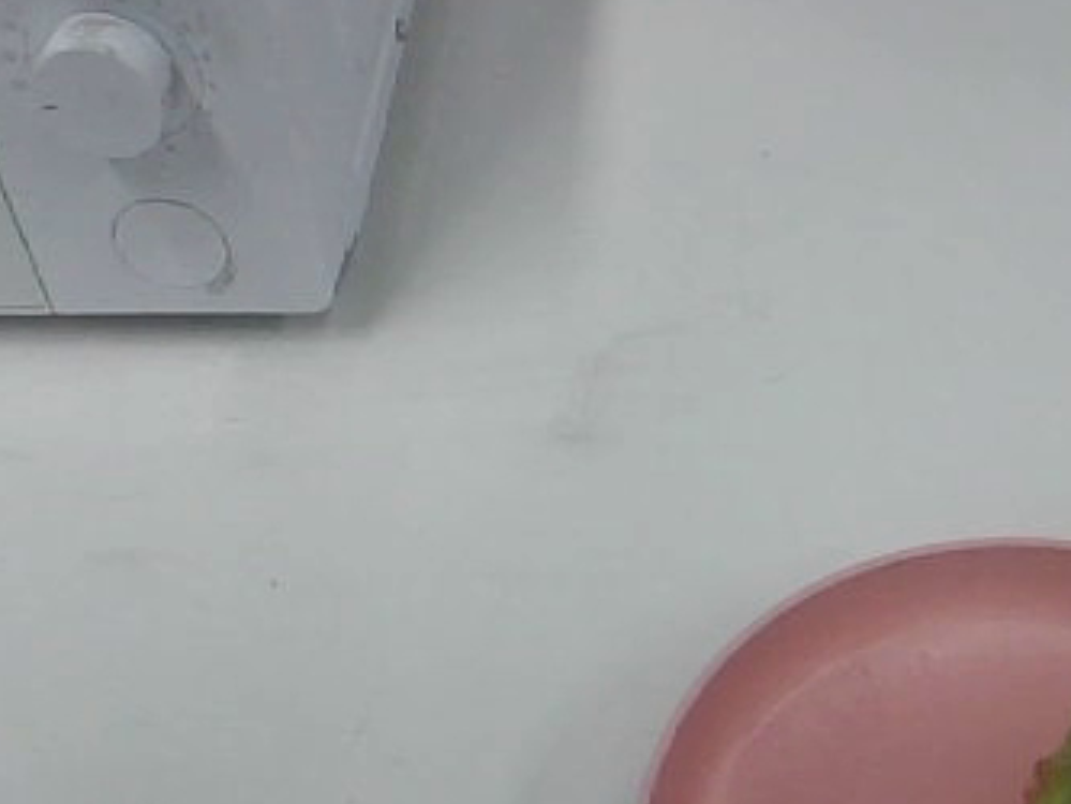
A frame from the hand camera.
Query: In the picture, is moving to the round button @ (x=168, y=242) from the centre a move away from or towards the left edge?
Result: Towards.
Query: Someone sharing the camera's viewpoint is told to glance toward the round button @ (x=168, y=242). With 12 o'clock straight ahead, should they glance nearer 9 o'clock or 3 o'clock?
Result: 9 o'clock.
